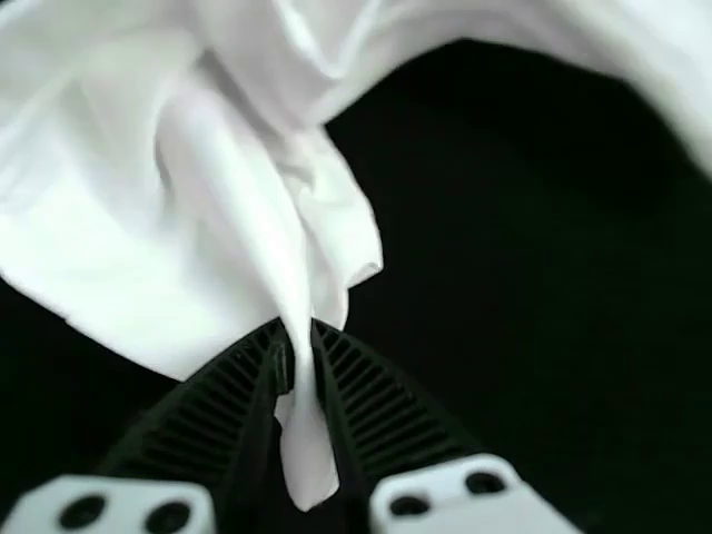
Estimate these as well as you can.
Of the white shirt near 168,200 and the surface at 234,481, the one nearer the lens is the surface at 234,481.
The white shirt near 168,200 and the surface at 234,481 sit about 9.2 centimeters from each other.
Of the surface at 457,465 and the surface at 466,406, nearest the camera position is the surface at 457,465.
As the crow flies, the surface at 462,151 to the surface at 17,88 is 13.0 centimeters.
